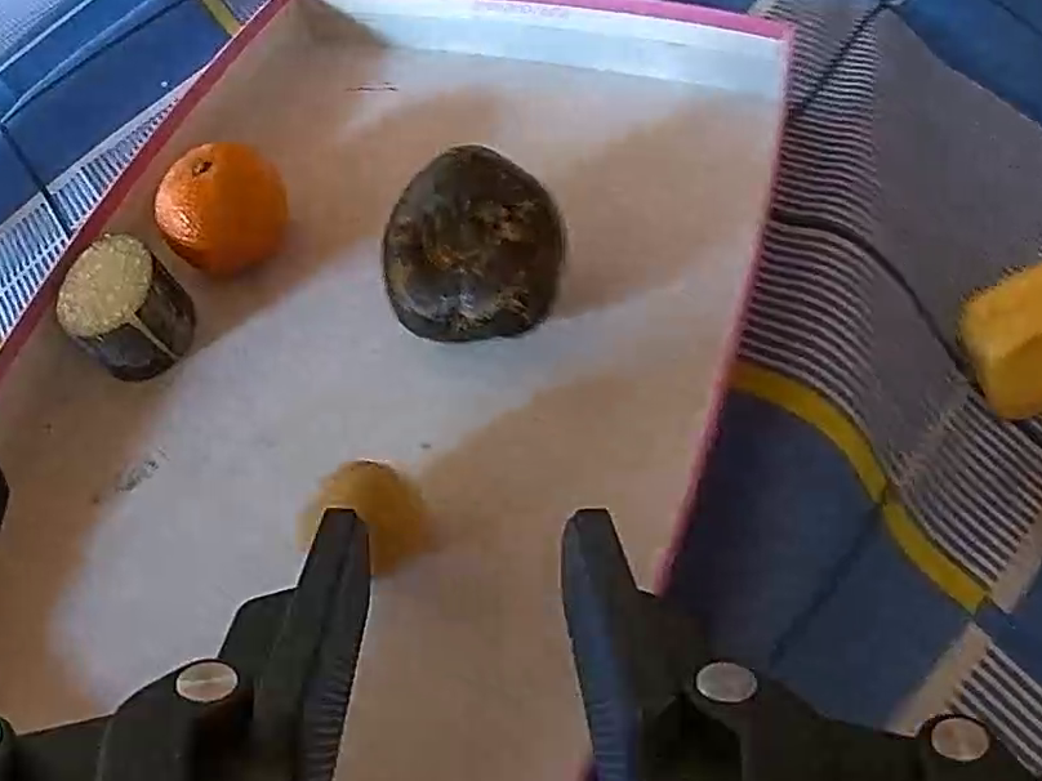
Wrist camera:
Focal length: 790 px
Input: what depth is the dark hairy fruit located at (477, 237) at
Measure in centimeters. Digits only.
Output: 19.0
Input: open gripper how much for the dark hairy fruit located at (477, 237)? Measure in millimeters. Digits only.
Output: 46
